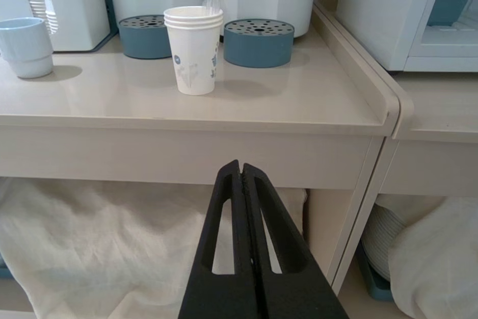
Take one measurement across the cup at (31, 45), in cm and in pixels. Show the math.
Actual size ≈ 7.2 cm
Endpoints: (1, 54), (50, 40)
Apparent size = √((50 − 1)² + (54 − 40)²) = 51 px
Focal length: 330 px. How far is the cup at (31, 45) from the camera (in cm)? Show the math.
Depth = focal length × actual size ÷ apparent size = 330 × 7.2 ÷ 51 = 46.6 cm
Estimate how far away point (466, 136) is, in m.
0.384
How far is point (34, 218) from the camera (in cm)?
73.4
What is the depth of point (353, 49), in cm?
53.0
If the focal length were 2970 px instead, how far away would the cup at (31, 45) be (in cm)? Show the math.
Depth = focal length × actual size ÷ apparent size = 2970 × 7.2 ÷ 51 = 419.3 cm
